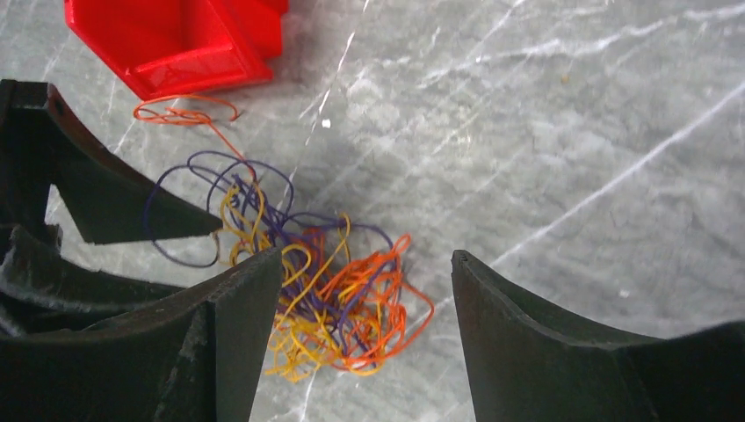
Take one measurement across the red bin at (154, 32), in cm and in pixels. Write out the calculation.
Physical size ≈ 12.5 cm
Edges: (91, 50), (281, 50)
Size in the image = 281 - 91 = 190 px
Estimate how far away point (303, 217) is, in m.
0.271
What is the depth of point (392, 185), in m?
0.243
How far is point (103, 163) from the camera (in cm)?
19.2
